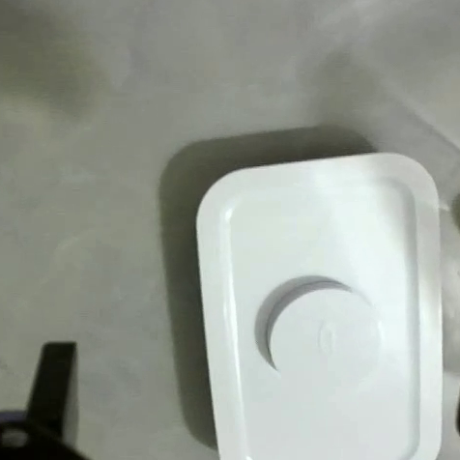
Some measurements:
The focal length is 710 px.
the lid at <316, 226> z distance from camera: 313 mm
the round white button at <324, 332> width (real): 50 mm
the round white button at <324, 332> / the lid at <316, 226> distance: 48 mm
